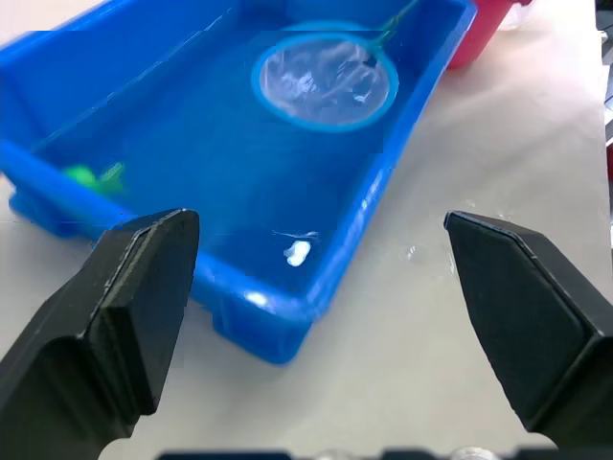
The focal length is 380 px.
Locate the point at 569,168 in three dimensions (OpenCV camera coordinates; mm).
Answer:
(213, -49, 302)

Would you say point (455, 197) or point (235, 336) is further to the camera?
point (455, 197)

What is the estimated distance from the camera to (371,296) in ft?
0.702

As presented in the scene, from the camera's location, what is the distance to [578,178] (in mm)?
296

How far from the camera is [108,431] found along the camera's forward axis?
0.064m

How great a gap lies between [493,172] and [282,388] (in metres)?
0.225

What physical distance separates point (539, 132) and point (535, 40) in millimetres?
154

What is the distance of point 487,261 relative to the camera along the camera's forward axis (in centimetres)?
8.1

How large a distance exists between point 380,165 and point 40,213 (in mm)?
172

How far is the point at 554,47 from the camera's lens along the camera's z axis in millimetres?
401

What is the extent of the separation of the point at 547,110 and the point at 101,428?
403 mm

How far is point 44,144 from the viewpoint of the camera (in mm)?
209

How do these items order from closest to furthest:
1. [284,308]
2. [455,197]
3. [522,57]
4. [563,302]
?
[563,302] < [284,308] < [455,197] < [522,57]

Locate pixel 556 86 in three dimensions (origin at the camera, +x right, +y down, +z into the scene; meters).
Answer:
(0.244, -0.139, 0.363)

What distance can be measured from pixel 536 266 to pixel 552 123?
0.335 m

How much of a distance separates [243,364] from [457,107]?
0.276 metres

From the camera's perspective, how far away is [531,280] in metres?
0.067

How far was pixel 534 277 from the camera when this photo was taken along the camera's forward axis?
66mm

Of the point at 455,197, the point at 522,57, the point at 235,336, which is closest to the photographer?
the point at 235,336

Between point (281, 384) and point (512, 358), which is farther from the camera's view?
point (281, 384)

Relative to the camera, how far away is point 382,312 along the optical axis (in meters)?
0.209

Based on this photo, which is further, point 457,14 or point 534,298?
point 457,14

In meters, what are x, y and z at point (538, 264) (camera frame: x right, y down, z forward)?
(0.041, 0.006, 0.066)
